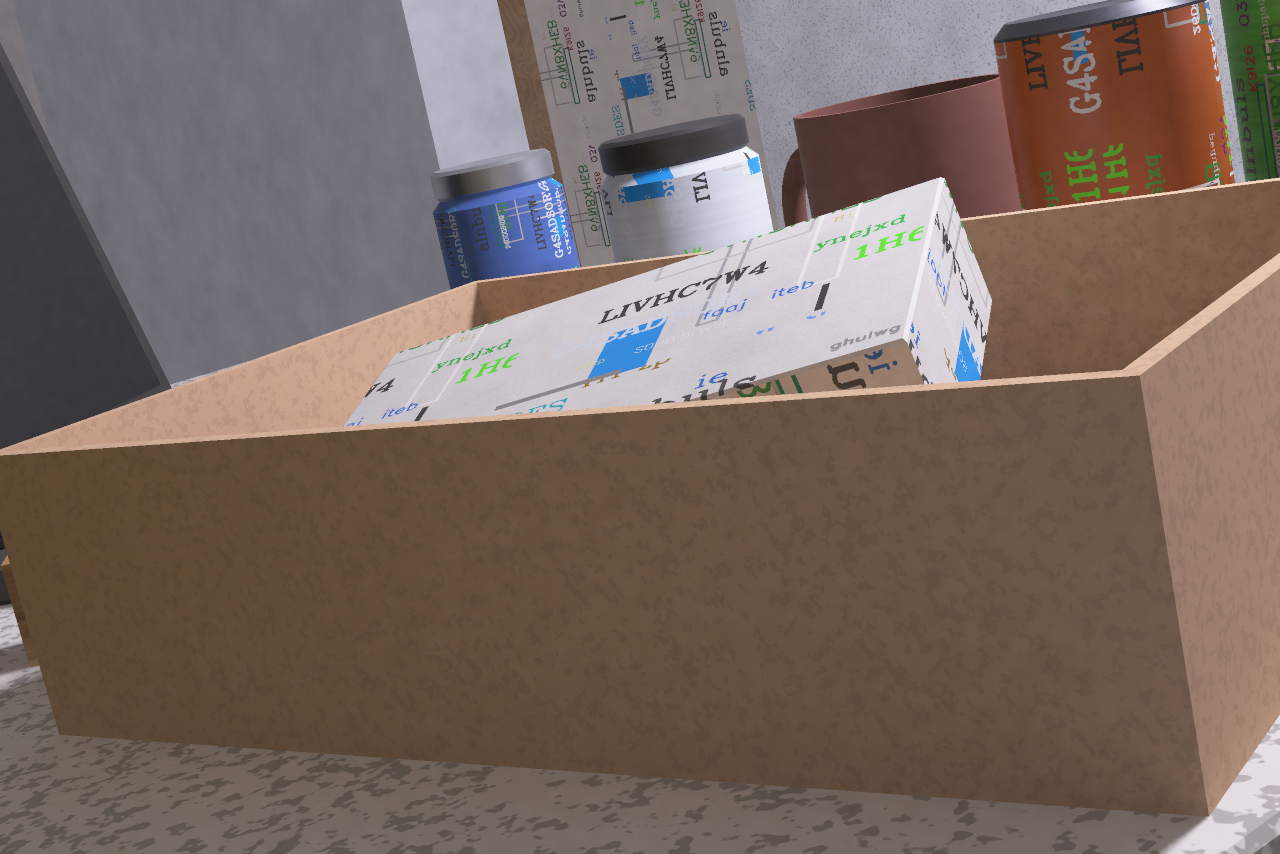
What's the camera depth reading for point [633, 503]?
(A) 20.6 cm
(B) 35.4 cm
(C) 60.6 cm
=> (B)
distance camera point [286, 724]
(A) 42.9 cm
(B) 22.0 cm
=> (A)
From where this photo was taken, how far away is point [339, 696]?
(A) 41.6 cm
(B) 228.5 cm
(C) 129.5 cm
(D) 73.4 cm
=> (A)
